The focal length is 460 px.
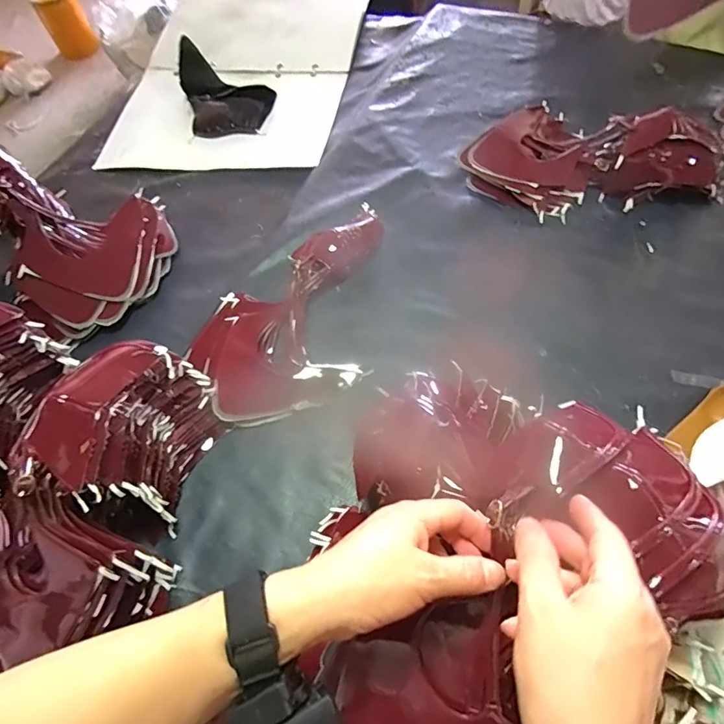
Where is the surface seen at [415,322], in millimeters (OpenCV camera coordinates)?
(74, -54, 634)

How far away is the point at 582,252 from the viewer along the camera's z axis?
67.6cm

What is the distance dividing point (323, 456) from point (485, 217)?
435mm

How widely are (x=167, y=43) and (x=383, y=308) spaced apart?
835 mm

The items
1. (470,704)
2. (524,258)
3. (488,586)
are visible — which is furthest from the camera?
(524,258)

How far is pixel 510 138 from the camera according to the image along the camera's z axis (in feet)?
2.36

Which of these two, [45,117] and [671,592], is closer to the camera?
[671,592]

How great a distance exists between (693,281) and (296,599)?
66.5cm

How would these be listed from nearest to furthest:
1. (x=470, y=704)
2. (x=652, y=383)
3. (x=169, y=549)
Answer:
1. (x=470, y=704)
2. (x=169, y=549)
3. (x=652, y=383)

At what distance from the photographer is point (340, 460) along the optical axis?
1.866 feet

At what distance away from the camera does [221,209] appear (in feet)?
2.68

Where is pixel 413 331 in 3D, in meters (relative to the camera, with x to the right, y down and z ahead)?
(0.071, -0.041, 0.631)

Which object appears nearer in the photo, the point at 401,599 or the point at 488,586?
the point at 401,599

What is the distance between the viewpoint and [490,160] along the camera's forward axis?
0.72m

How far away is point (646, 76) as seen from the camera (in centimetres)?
82.1

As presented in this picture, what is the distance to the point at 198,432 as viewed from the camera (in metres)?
0.56

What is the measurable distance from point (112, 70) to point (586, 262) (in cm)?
223.6

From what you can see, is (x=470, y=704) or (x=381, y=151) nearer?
(x=470, y=704)

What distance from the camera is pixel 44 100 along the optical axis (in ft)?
6.79

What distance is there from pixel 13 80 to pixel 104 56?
418mm

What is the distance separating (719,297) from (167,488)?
74.2 cm

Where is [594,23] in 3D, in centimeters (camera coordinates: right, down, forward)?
(44.1, -64.2, 87.4)

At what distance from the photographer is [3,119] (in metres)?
2.05
